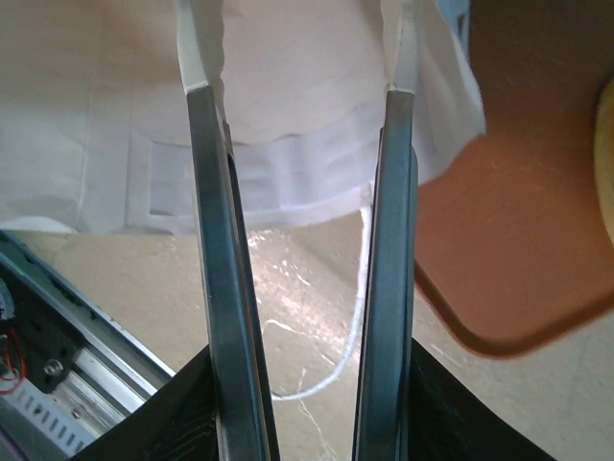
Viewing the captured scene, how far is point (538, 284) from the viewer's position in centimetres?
23.9

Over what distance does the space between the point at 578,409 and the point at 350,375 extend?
15.2 centimetres

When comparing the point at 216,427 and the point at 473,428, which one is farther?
the point at 216,427

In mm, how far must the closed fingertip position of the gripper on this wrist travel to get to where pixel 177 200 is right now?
127

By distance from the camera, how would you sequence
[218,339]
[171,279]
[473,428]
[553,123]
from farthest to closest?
[171,279] → [553,123] → [218,339] → [473,428]

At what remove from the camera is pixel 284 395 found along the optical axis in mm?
297

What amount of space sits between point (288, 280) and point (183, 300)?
9.2 centimetres

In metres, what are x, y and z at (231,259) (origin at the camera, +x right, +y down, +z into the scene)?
(-0.017, 0.007, 0.083)

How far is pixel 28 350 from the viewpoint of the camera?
0.34 m

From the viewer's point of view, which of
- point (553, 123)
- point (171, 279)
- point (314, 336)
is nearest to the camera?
point (553, 123)

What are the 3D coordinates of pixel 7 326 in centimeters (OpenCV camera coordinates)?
(-27.3, 8.9, 33.9)

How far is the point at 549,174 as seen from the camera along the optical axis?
0.747 ft

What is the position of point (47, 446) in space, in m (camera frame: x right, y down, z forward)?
(-0.254, 0.213, 0.365)

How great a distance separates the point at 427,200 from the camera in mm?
247

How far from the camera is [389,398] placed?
0.249ft

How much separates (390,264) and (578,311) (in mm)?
220

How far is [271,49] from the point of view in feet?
0.83

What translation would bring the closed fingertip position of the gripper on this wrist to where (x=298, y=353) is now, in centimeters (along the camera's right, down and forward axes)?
(-0.8, 6.4, 19.3)

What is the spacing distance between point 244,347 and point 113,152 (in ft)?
0.49

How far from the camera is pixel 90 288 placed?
12.84 inches

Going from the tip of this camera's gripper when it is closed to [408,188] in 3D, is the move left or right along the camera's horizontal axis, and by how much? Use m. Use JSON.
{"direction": "right", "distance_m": 0.022}

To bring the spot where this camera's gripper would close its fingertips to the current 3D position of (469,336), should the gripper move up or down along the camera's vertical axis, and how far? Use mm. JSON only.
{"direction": "down", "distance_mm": 40}

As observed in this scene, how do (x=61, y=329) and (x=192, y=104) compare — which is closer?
(x=192, y=104)

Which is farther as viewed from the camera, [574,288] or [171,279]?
[171,279]

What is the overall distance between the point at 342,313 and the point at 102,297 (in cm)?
21.0

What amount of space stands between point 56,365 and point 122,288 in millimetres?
103

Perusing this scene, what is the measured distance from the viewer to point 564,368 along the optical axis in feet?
0.81
